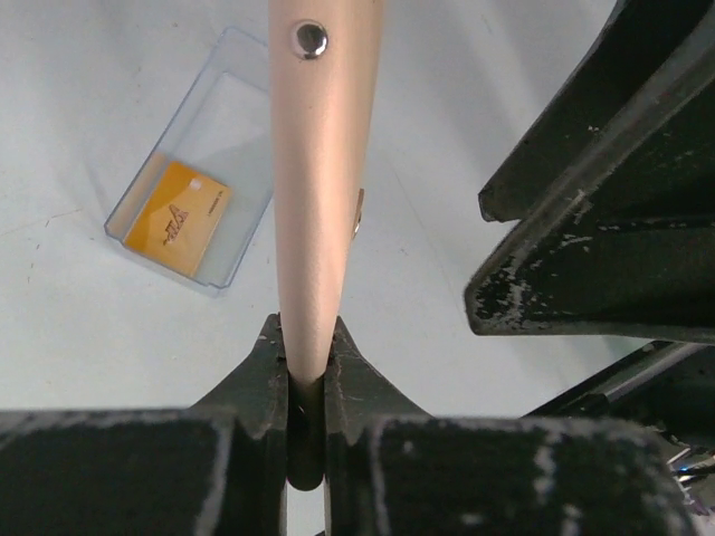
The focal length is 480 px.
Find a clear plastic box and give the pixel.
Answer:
[232,134]

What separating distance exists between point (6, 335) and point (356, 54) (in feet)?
1.193

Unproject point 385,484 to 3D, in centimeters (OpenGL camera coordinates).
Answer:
(0.2, -1.5, -3.3)

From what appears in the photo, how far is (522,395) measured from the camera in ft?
1.525

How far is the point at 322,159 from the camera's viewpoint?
9.0cm

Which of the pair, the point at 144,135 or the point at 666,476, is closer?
the point at 666,476

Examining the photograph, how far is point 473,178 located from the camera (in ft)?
1.635

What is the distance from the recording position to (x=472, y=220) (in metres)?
0.487

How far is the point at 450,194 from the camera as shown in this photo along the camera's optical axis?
1.593 ft

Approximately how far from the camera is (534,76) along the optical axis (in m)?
0.556

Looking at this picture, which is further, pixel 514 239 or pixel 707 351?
pixel 707 351

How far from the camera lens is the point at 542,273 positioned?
4.13 inches

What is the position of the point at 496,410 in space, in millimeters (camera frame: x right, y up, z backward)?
(127, -131, -453)

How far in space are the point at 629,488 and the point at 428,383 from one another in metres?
0.415

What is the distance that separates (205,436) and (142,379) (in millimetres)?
366

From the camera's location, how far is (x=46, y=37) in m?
0.385

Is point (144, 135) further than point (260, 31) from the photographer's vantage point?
No

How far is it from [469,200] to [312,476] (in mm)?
418
